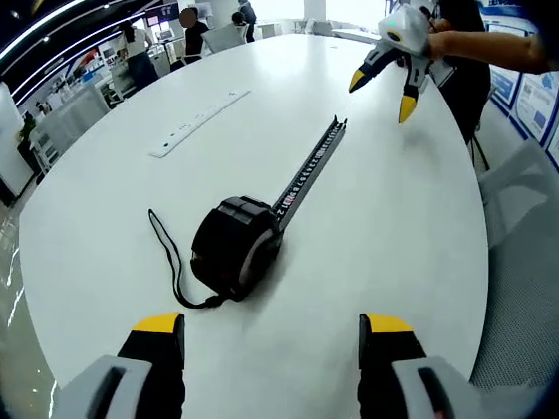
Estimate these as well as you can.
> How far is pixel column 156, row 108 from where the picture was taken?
19.0 in
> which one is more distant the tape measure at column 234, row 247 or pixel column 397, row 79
pixel column 397, row 79
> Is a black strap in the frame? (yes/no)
yes
